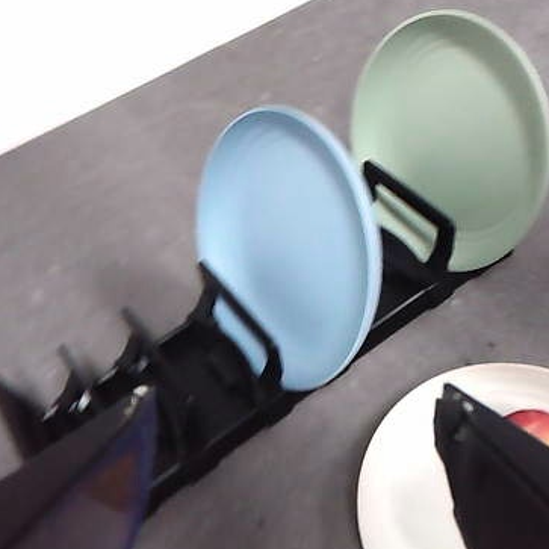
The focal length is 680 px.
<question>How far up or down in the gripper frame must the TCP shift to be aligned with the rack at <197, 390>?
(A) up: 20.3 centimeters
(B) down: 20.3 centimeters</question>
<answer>B</answer>
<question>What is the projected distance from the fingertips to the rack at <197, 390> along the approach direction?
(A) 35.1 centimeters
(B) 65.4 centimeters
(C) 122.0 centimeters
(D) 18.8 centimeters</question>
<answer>A</answer>
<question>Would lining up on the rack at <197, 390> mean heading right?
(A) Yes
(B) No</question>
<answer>B</answer>
